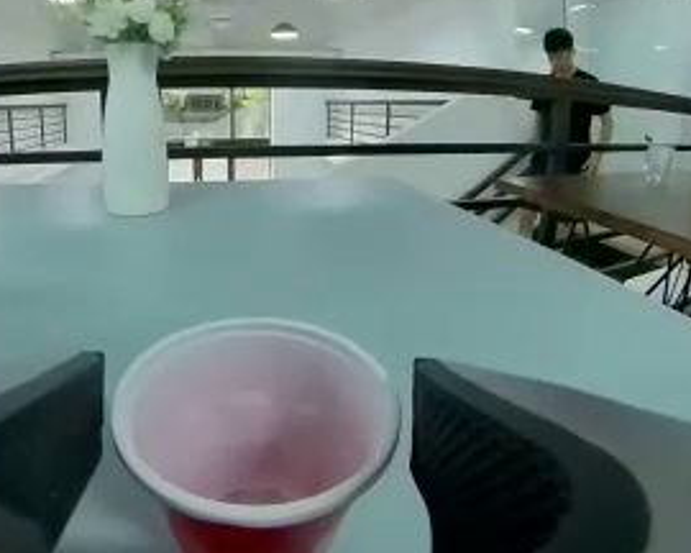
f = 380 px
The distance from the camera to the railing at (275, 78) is 0.827 m.
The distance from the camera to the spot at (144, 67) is 0.410 m.
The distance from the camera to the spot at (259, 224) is 0.501 m.
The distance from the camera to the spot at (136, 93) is 0.422 m.
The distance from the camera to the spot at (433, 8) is 4.033 m.
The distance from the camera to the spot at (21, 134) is 4.729 m.
